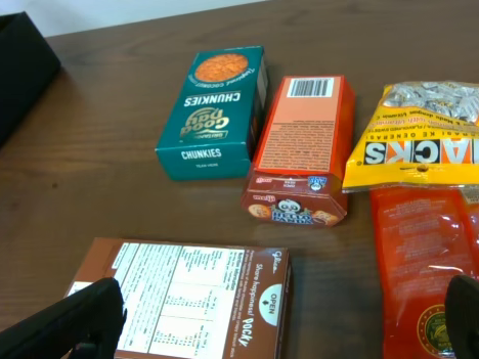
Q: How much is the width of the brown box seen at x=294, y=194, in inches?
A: 2.7 in.
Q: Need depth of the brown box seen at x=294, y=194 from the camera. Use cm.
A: 23.2 cm.
